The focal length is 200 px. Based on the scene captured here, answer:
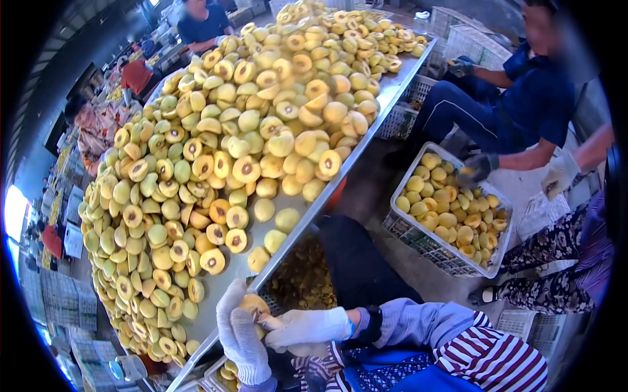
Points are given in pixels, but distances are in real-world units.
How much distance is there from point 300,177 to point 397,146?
760 mm

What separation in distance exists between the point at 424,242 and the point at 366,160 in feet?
1.960

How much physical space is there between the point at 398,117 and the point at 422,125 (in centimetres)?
18.4

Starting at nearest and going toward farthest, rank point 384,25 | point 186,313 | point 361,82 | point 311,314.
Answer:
point 311,314, point 186,313, point 361,82, point 384,25

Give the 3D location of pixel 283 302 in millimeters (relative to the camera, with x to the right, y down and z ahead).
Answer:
(-120, 448, 728)

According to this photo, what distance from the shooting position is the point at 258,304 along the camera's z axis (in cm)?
26.4

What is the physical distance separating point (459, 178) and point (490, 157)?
0.135 metres

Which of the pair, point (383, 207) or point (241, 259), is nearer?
point (241, 259)

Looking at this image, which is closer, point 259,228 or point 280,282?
point 259,228

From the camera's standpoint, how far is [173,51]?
7.187 feet

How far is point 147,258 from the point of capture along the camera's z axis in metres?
0.413

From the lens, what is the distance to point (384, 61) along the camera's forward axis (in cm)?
68.4

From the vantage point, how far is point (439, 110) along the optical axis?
2.034ft

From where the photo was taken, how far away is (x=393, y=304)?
269 mm

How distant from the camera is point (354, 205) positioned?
89.6cm

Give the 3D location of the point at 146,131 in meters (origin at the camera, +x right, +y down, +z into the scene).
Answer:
(-0.488, -0.181, 0.418)

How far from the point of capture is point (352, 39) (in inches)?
25.10

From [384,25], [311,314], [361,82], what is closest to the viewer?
[311,314]

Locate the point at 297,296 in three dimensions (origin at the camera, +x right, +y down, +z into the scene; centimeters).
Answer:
(-6.3, 41.5, 73.3)

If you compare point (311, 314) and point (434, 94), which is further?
point (434, 94)

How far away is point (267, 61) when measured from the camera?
1.692 ft

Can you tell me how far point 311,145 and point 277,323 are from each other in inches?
15.51

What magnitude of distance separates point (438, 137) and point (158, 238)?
3.540ft
